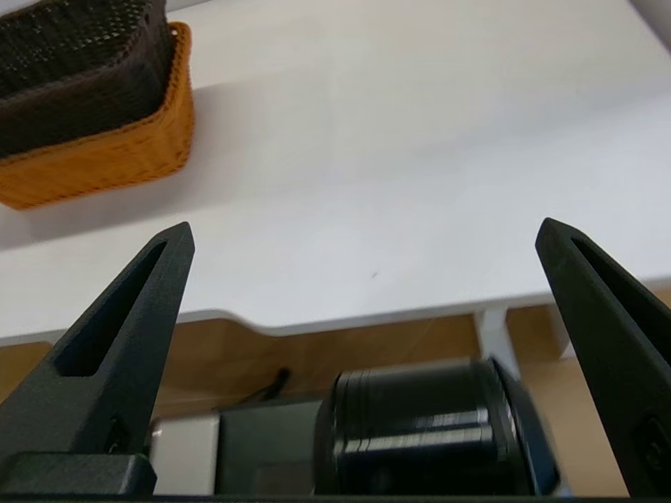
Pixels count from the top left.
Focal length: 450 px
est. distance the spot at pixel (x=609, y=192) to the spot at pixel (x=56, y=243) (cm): 53
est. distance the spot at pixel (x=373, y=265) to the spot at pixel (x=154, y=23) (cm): 34
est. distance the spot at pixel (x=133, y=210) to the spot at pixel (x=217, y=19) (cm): 38
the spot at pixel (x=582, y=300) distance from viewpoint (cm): 10
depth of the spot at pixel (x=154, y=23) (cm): 46
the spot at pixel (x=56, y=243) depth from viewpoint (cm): 47
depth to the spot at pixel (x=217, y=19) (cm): 69
